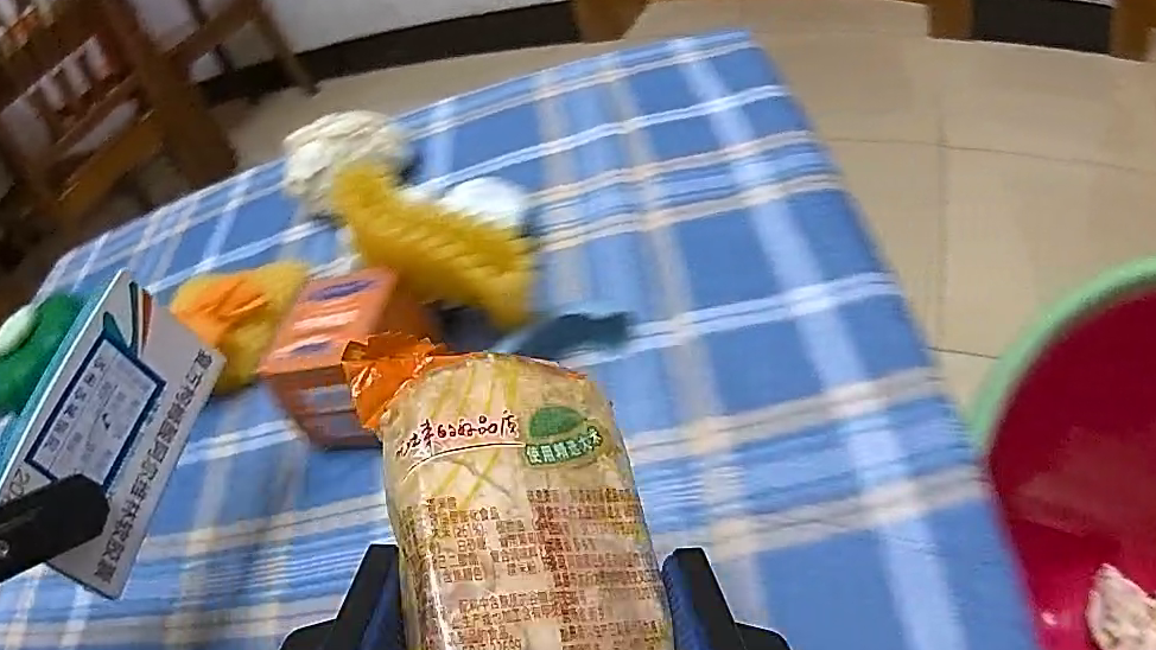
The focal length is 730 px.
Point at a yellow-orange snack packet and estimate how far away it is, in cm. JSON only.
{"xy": [529, 597], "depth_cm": 9.9}
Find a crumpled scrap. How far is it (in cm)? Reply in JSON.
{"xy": [1141, 613], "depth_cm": 31.1}
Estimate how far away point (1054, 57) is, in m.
1.203
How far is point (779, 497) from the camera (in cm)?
19.4
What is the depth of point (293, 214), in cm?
40.7
